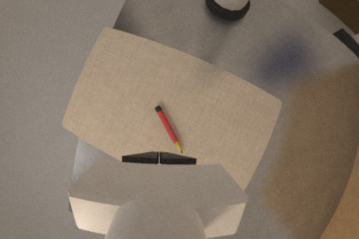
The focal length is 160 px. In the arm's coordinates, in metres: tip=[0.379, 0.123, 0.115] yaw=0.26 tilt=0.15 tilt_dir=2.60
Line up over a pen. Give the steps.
Pen: pixel (168, 127)
Where the gripper would land: (165, 140)
Gap right in the image ~ 0.004 m
Gap up in the image ~ 0.023 m
Image right, in the arm's axes = (cos(yaw), sin(yaw)) = (cos(0.26), sin(0.26)) = (0.966, 0.257)
Image up, in the arm's axes = (-sin(yaw), cos(yaw)) = (-0.257, 0.966)
Move = gap right * image right + gap up * image up = 0.004 * (0.966, 0.257) + 0.023 * (-0.257, 0.966) = (-0.002, 0.023) m
Goal = tip + move = (0.379, 0.123) + (-0.002, 0.023) = (0.377, 0.146) m
Distance to move = sqrt((-0.002)**2 + 0.023**2) = 0.023 m
Lined up to begin with (within 0.02 m)? 0.023 >= 0.02, so no
